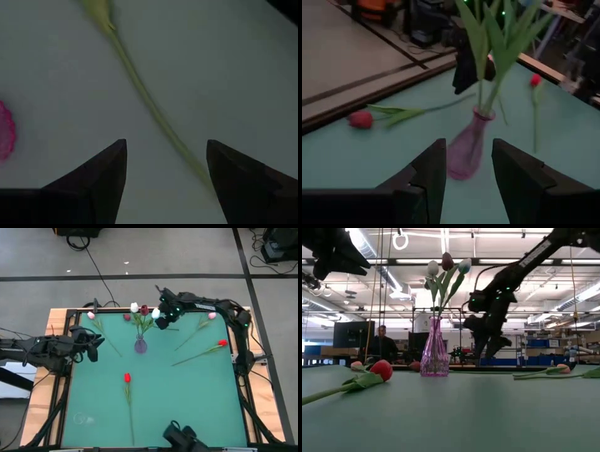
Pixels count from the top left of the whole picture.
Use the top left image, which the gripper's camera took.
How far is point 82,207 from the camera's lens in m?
0.051

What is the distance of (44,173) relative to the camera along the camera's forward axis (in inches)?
7.31

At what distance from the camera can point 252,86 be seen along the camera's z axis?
0.437 ft

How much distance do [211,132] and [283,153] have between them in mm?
48

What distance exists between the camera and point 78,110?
0.170 m

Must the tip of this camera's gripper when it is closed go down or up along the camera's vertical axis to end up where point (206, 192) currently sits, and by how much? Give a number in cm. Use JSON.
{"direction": "down", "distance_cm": 4.0}

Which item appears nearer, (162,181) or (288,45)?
(288,45)

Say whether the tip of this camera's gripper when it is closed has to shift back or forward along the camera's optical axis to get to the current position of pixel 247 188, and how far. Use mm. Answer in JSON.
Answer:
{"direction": "back", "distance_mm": 39}

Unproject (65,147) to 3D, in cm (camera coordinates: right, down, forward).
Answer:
(-7.3, 3.1, 17.7)

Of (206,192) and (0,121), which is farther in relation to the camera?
(0,121)

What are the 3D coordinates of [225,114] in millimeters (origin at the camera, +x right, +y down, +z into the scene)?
(53, 1, 140)

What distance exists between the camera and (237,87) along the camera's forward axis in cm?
13.6

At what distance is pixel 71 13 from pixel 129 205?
164 mm

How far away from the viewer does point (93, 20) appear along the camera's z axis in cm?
15.7

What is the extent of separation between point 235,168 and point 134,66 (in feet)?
0.341

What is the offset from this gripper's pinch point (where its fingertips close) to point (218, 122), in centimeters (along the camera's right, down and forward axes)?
(3.8, -1.1, 3.2)

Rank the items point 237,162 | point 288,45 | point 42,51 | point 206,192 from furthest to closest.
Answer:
point 42,51 → point 206,192 → point 288,45 → point 237,162

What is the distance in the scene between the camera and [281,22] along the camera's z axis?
4.93 inches

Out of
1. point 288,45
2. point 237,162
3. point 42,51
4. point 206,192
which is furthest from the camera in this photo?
point 42,51

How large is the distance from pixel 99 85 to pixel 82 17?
0.056 m

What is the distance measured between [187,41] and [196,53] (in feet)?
0.035

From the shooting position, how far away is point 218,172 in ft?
0.300

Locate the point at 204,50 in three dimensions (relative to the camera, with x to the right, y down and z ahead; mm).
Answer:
(39, -43, 139)

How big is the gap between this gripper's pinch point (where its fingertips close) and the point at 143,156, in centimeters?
5.4

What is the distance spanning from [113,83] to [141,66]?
2.6cm

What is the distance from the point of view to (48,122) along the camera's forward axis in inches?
7.05

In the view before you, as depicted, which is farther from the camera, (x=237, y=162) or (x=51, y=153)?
(x=51, y=153)
